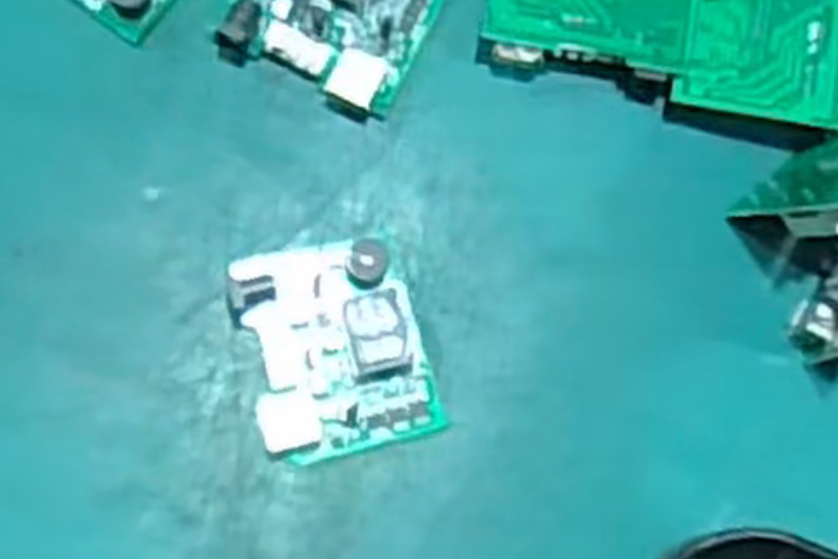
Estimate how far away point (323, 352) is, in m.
0.349
